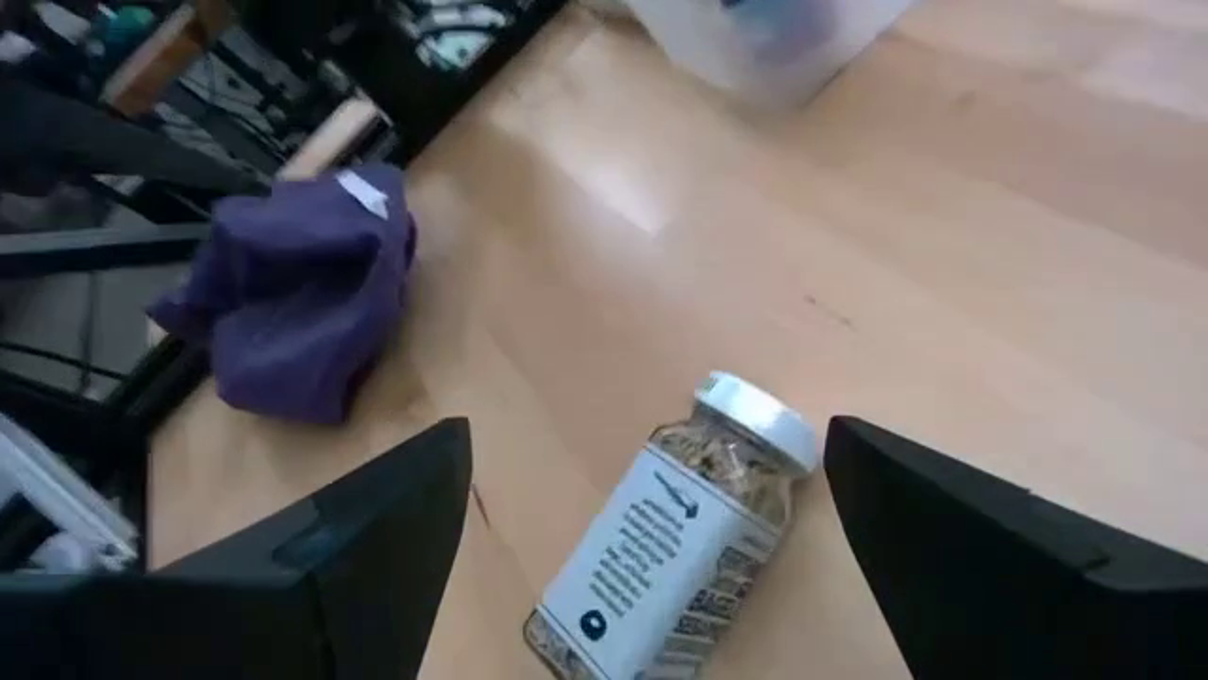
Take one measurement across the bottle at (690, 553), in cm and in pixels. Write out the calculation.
Actual size ≈ 5.2 cm
Edge pixels: (608, 501), (749, 590)
Size in the image = √((749 − 608)² + (590 − 501)²) = 167 px
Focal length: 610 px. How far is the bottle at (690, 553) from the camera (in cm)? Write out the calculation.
Distance from the camera = focal length × actual size / size in the image = 610 × 5.2 / 167 = 19.0 cm
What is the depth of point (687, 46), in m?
0.327
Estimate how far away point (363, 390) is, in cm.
38.0
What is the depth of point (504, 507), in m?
0.281
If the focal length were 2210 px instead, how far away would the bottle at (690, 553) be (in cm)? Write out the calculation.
Distance from the camera = focal length × actual size / size in the image = 2210 × 5.2 / 167 = 68.8 cm
